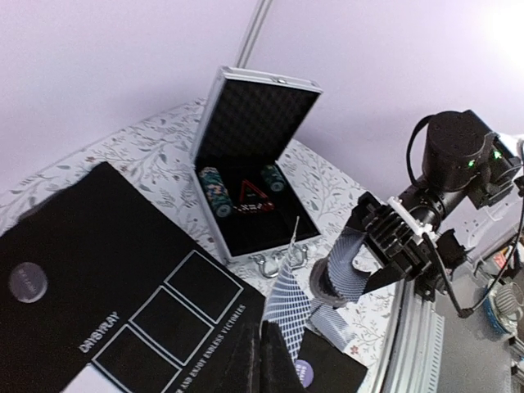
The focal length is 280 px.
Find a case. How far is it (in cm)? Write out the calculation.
Location: (255, 110)
Edge pixels: (254, 260), (256, 71)
Span in pixels = √((256 − 254)² + (260 − 71)²) = 189 px
True span ≈ 30.6 cm
Depth = focal length × true span ÷ span in pixels = 280 × 30.6 ÷ 189 = 45.3 cm
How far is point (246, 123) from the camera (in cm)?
50.8
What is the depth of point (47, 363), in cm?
23.3
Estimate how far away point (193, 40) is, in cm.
58.7
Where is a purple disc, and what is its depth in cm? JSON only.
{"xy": [304, 370], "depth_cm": 35.8}
